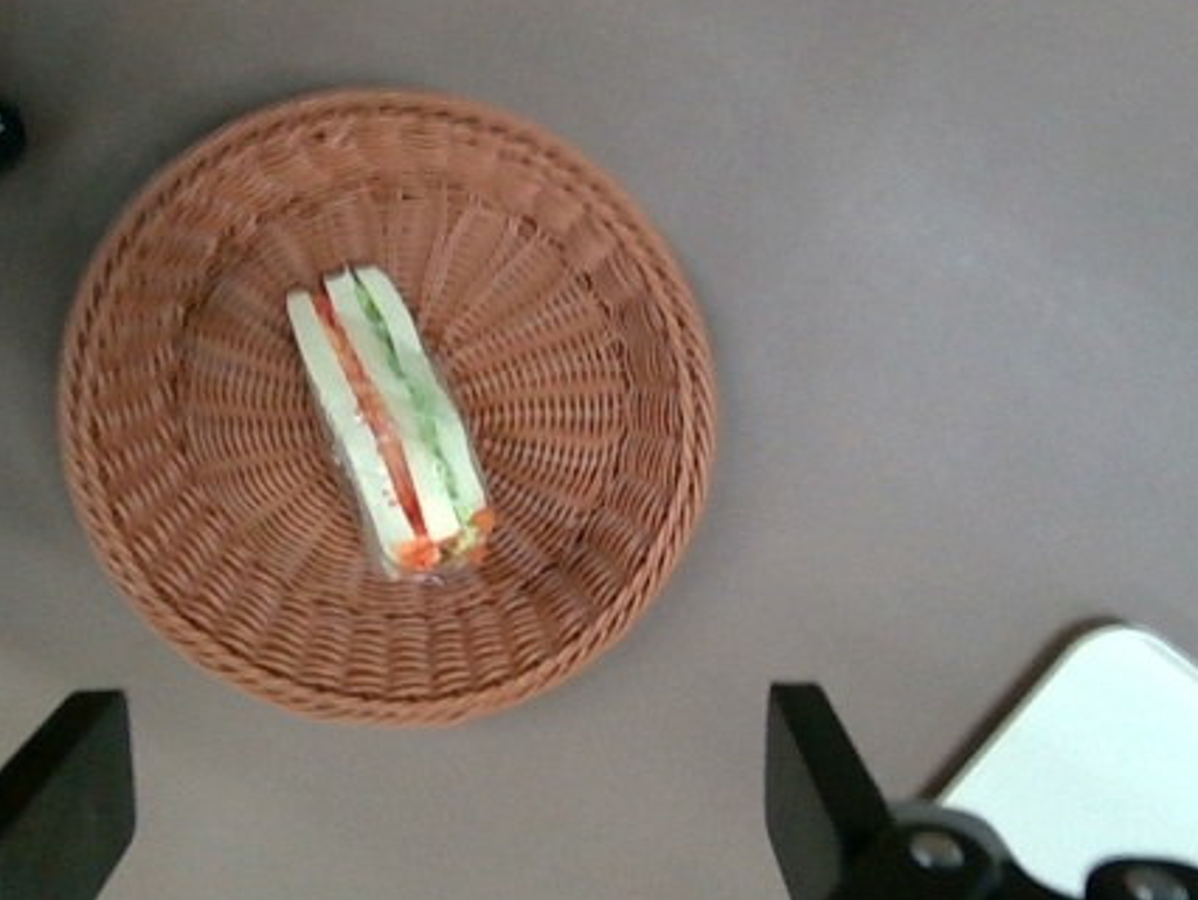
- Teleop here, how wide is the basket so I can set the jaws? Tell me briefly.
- Around 11.4 in, I'd say.
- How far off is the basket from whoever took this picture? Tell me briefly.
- Approximately 20.7 in.
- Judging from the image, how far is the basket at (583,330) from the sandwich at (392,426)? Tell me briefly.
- 4.5 in or so.
